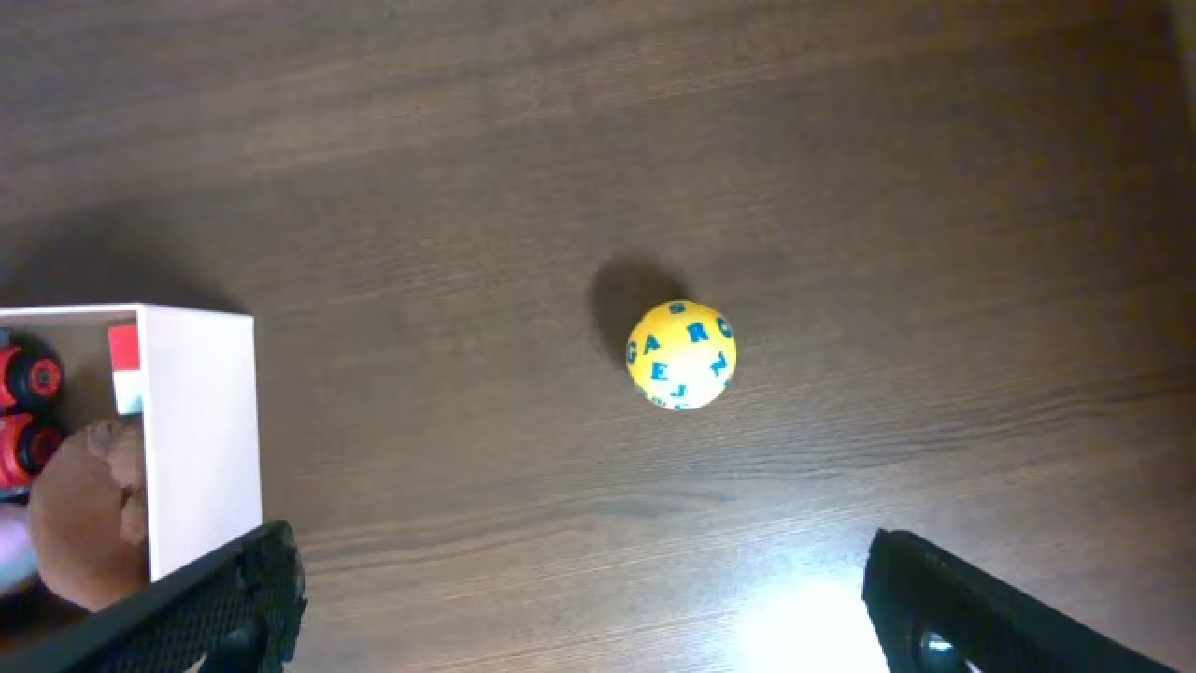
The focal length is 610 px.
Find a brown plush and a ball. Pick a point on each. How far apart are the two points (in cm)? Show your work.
Brown plush: at (88, 486), depth: about 32.4 cm
Ball: at (683, 337), depth: about 34.3 cm
Gap in the image plane: about 33.3 cm
Depth gap = 34.3 - 32.4 = 1.9 cm
Straight-line distance = sqrt(gap in the image plane^2 + depth gap^2) = sqrt(33.3^2 + 1.9^2) = 33.4 cm
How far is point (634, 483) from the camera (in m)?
0.403
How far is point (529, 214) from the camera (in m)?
0.407
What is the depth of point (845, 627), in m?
0.404
